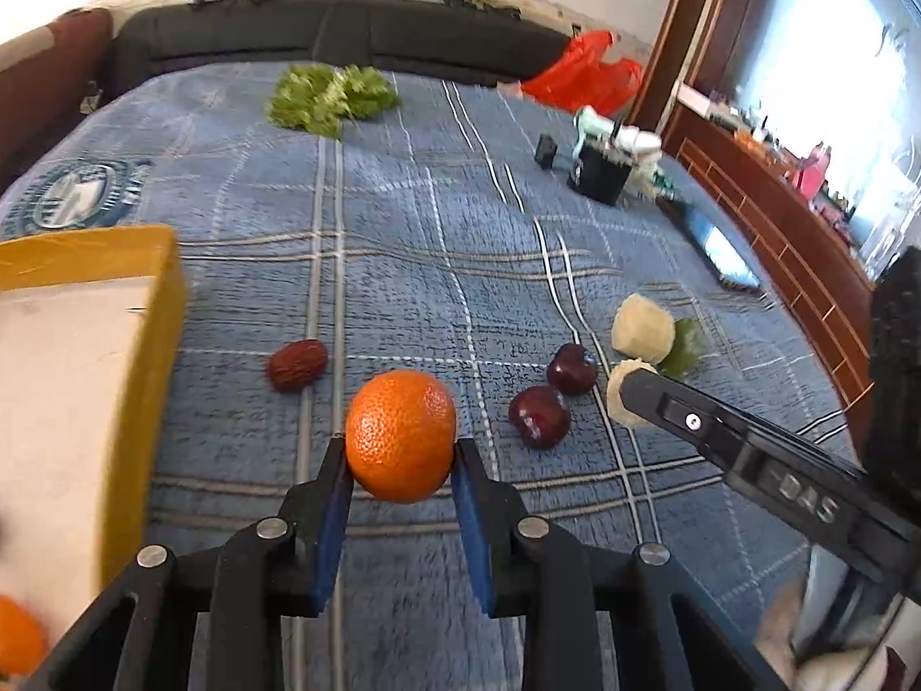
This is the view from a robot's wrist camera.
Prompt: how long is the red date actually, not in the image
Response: Estimated 3.0 centimetres.

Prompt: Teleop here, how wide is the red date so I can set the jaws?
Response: Best guess: 2.1 centimetres.

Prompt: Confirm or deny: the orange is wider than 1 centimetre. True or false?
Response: True

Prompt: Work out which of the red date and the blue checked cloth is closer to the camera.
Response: The red date, I think.

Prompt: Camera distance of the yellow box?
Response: Its depth is about 16.6 centimetres.

